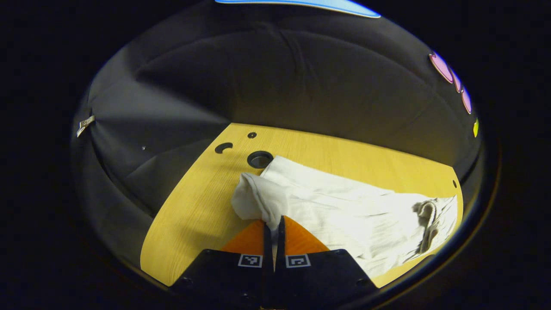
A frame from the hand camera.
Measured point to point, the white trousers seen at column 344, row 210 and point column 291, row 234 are 12 centimeters apart.
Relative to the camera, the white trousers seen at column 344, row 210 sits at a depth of 18 centimeters.
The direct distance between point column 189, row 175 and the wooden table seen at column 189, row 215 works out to 10 centimeters.
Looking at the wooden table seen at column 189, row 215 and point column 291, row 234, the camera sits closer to point column 291, row 234.
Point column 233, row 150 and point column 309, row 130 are 19 centimeters apart.
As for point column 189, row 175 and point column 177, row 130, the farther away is point column 177, row 130.
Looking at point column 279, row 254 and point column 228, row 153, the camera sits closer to point column 279, row 254.
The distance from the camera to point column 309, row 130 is 32 centimeters.
